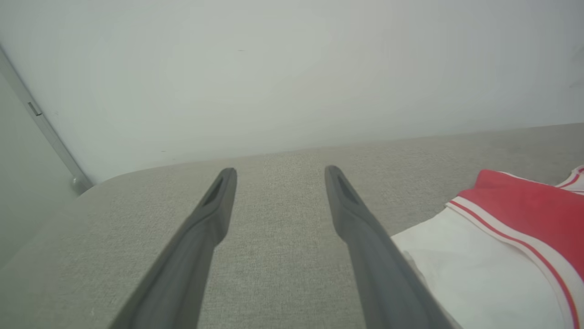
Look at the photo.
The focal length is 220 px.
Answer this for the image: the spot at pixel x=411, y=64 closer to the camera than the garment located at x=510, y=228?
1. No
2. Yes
1. No
